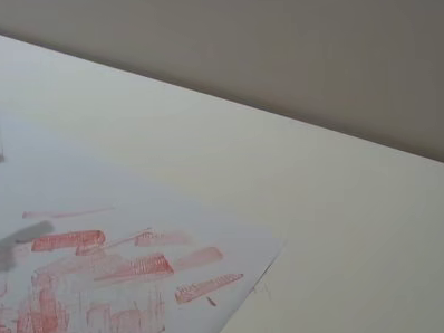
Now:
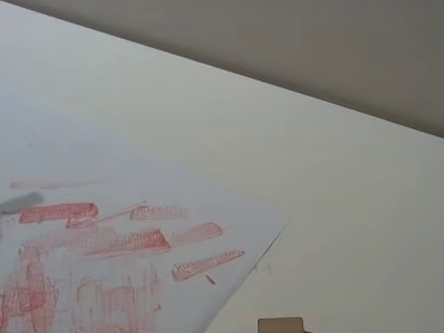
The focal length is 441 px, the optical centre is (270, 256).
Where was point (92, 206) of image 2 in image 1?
[99, 233]
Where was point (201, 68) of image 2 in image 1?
[200, 98]
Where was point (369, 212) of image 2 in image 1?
[362, 233]
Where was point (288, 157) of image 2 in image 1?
[284, 181]
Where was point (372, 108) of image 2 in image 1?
[364, 132]
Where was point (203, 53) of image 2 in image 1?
[202, 82]
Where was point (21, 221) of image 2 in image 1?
[33, 250]
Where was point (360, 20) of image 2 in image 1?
[350, 51]
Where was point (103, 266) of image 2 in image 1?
[110, 291]
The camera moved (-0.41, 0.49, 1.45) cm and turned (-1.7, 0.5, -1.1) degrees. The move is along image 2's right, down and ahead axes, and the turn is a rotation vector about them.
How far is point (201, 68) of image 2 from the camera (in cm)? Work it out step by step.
In image 1: (200, 98)
Lens distortion: small
Without the rotation = (200, 98) rotated by (1.7, -0.5, 1.1) degrees = (198, 81)
Shift in y = 81 - 68 = 13 px
Pixels from centre = 81 - 256 = -175 px
Depth = (focal length · move down - pixels from centre · move ahead) / shift = (441 · 0.49 - (-175) · 1.45) / 13 = (216.09 - (-253.75)) / 13 = 469.84 / 13 = 36.1 cm
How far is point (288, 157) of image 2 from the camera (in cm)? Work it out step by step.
In image 1: (284, 181)
Lens distortion: small
Without the rotation = (284, 181) rotated by (1.7, -0.5, 1.1) degrees = (282, 168)
Shift in y = 168 - 157 = 11 px
Pixels from centre = 168 - 256 = -88 px
Depth = (focal length · move down - pixels from centre · move ahead) / shift = (441 · 0.49 - (-88) · 1.45) / 11 = (216.09 - (-127.6)) / 11 = 343.69 / 11 = 31.2 cm
